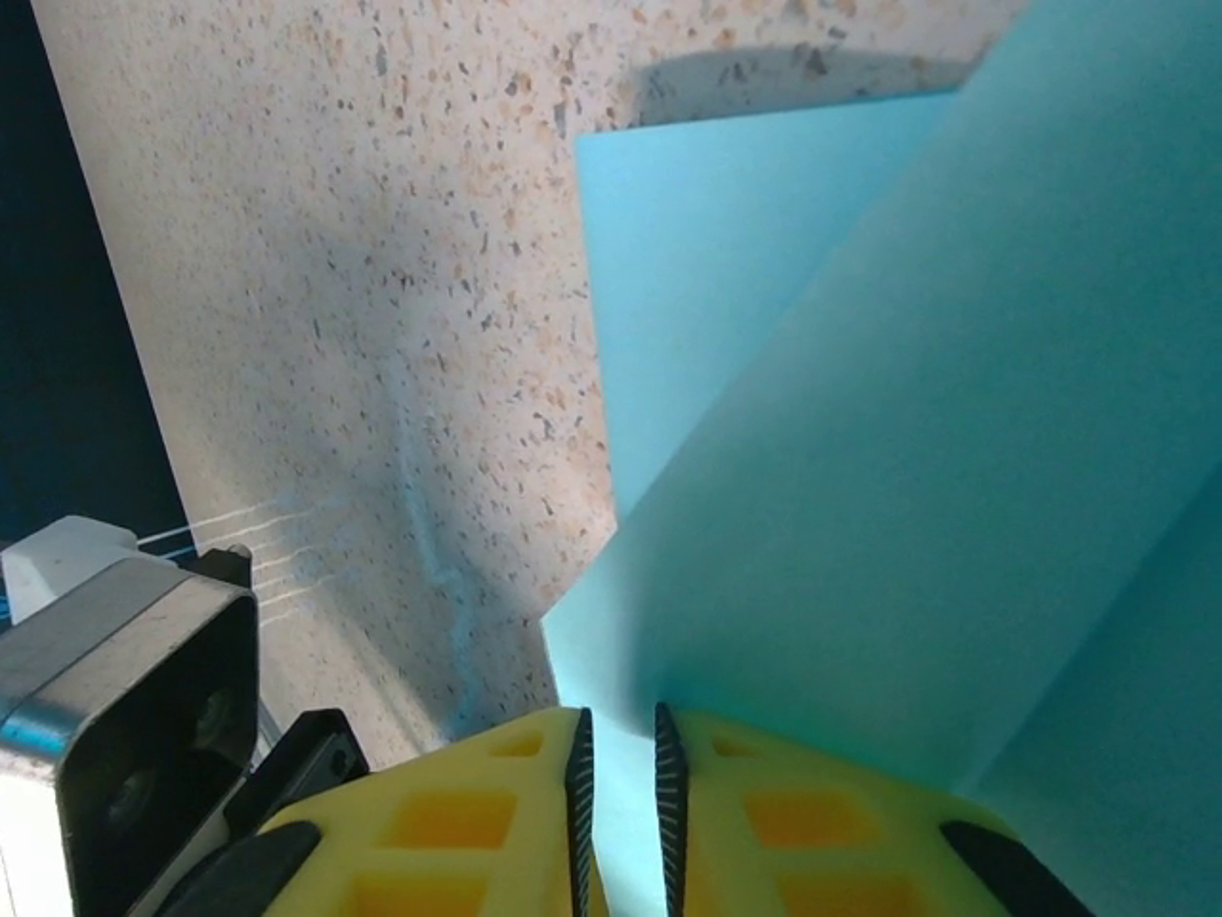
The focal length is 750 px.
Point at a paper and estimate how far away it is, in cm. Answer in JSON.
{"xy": [884, 543], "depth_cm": 6.9}
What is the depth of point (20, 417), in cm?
51.2
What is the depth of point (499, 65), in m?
0.11
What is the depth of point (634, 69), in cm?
8.7
